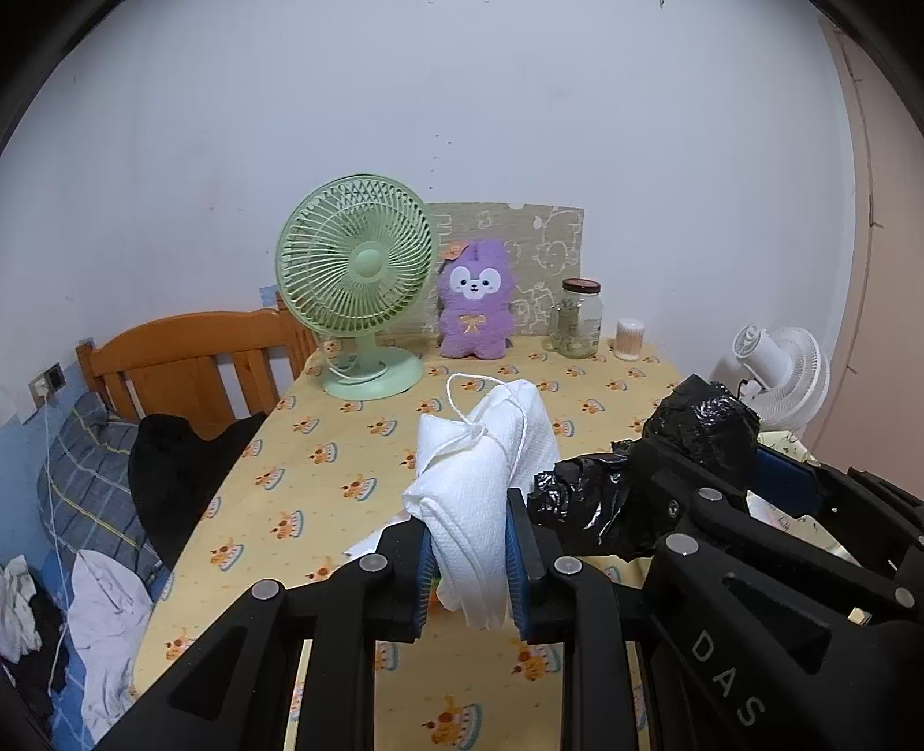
how wide would u say the purple plush toy is -> 0.132 m
Between the cotton-swab tub and the yellow table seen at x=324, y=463, which is further from where the shot was taken? -> the cotton-swab tub
Tell me how far into the scene the green desk fan sits, measured from the camera. -> 0.405 m
